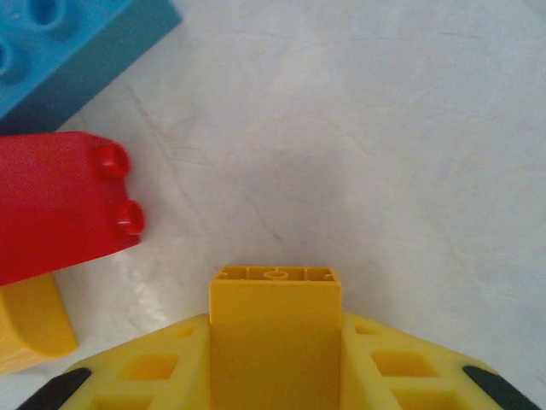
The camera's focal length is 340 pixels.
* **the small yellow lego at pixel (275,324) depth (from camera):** 78 millimetres
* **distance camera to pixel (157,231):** 98 millimetres
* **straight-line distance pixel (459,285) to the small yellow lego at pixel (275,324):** 54 millimetres
